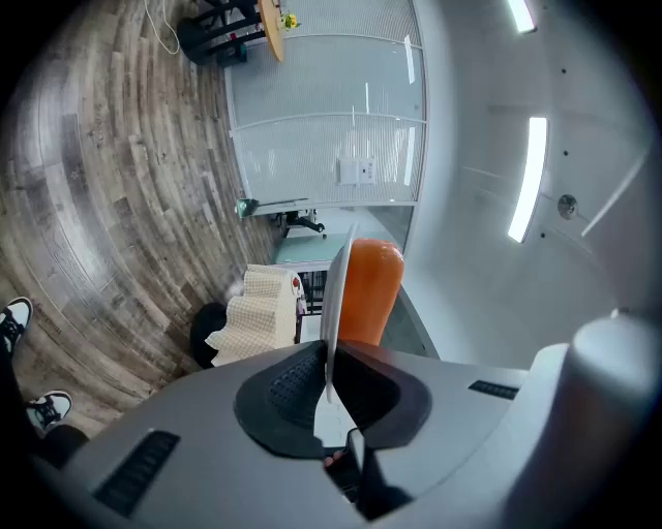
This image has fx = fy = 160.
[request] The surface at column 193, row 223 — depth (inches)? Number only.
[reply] 35.7
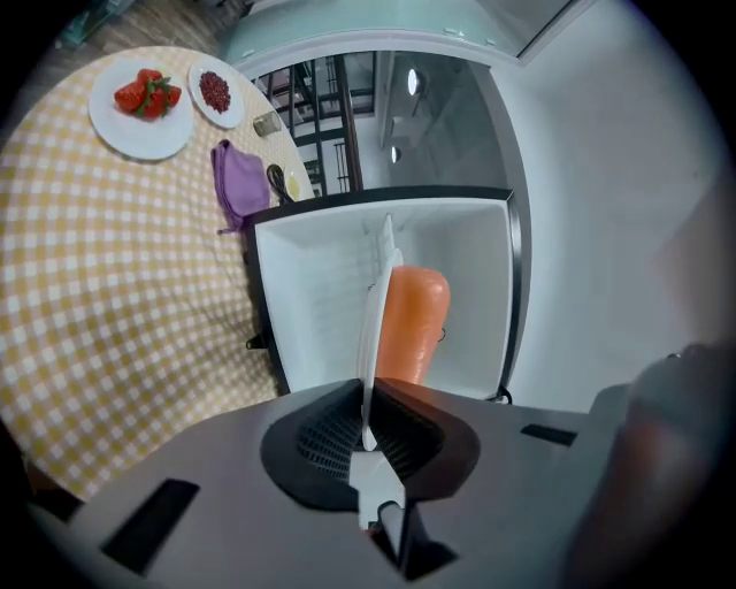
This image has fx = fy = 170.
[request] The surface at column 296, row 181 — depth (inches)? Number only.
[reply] 19.2
